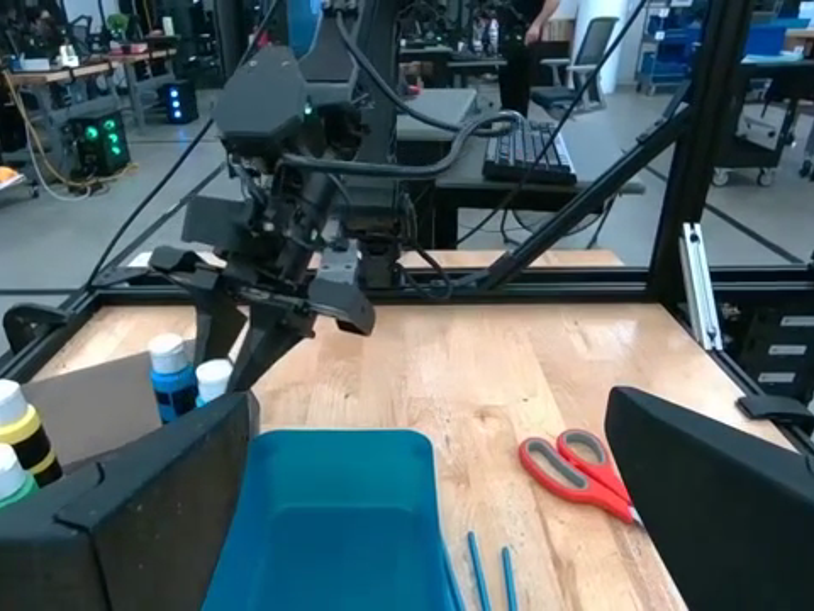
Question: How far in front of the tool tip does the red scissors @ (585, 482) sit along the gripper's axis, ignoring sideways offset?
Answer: 254mm

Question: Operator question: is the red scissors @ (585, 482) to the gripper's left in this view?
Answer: no

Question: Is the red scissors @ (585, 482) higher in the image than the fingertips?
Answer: no

